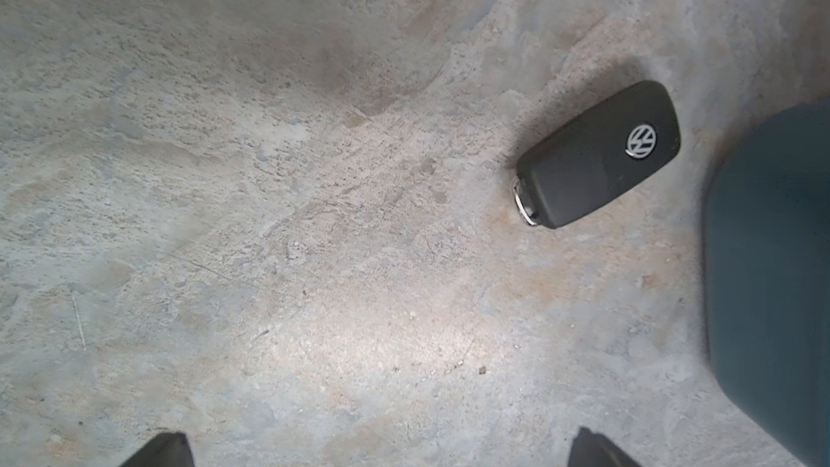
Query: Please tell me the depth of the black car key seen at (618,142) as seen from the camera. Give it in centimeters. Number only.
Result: 16.0
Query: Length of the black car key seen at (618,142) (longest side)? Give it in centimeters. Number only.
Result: 6.6
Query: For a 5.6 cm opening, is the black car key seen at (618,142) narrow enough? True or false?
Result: true
